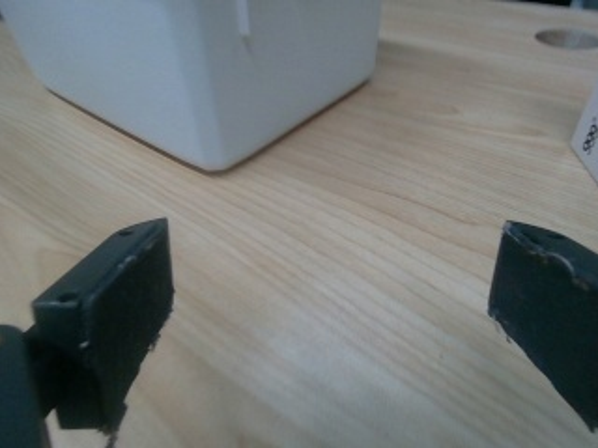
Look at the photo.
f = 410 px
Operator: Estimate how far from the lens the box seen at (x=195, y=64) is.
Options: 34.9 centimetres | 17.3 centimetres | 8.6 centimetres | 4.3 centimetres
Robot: 17.3 centimetres
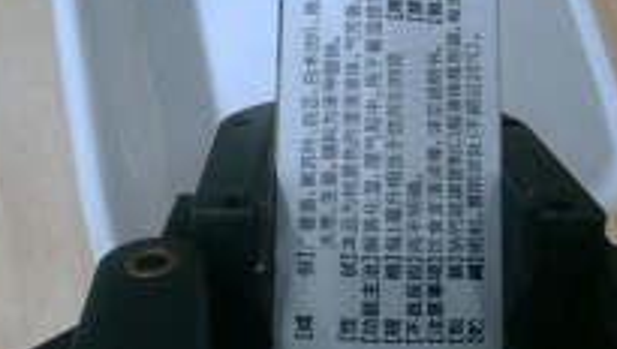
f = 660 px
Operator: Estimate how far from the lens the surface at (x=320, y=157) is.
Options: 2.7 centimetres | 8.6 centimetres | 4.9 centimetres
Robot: 8.6 centimetres
